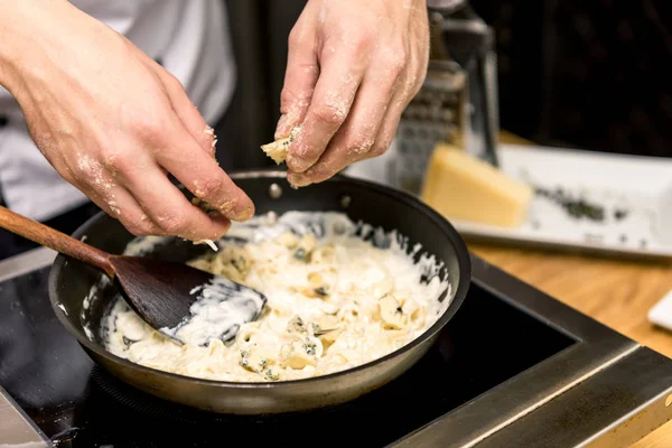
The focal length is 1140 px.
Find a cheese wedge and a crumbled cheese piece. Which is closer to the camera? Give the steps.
Cheese wedge: pixel (474, 189), depth ≈ 103.5 cm
Crumbled cheese piece: pixel (280, 147), depth ≈ 74.8 cm
Compare the depths: 74.8 < 103.5
Closer: crumbled cheese piece
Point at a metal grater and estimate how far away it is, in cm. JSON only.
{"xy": [430, 122], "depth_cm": 107.3}
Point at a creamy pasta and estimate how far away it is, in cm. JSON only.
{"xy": [305, 302], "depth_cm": 80.7}
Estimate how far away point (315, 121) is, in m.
0.72
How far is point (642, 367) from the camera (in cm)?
73.4
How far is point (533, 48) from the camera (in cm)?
137.1
